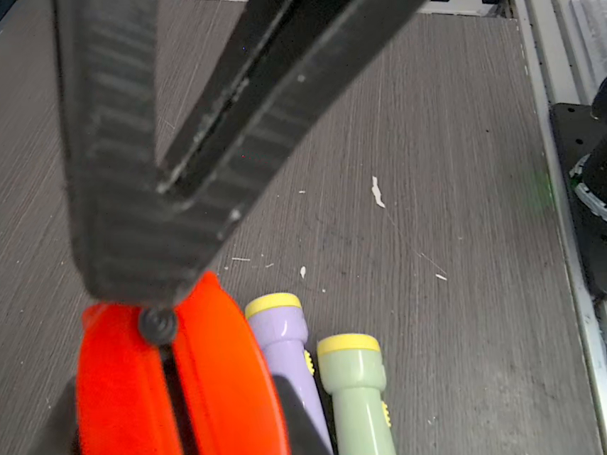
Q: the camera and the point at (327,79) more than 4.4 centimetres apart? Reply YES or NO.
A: YES
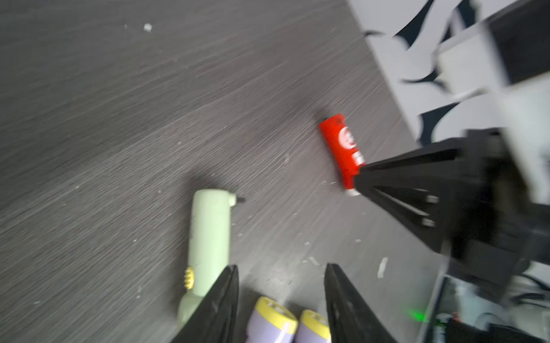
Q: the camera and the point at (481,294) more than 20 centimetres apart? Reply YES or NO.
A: NO
